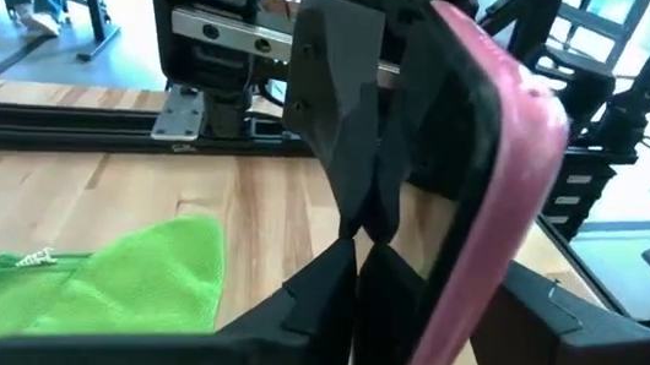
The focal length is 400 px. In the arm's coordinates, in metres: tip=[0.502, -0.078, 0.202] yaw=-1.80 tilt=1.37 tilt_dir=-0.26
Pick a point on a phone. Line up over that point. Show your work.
Phone: at (493, 185)
Going straight down, the gripper lands: below the picture
Offset right in the picture ≈ 0.000 m
Offset up in the picture ≈ -0.035 m, after correcting for the viewing angle (in raw pixels, the point is above the landing spot)
Picture right, in the arm's axes = (cos(yaw), sin(yaw)) = (cos(-1.80), sin(-1.80)) = (-0.227, -0.974)
Picture up, in the arm's axes = (-sin(yaw), cos(yaw)) = (0.974, -0.227)
Move = offset right · picture right + offset up · picture up = 0.000 · (-0.227, -0.974) + (-0.035) · (0.974, -0.227) = (-0.034, 0.008) m
New position = tip + move = (0.502, -0.078) + (-0.034, 0.008) = (0.468, -0.070) m
Distance to move = √((-0.034)² + 0.008²) = 0.035 m
Lined up before moving (within 0.02 m)? 0.035 ≥ 0.02, so no
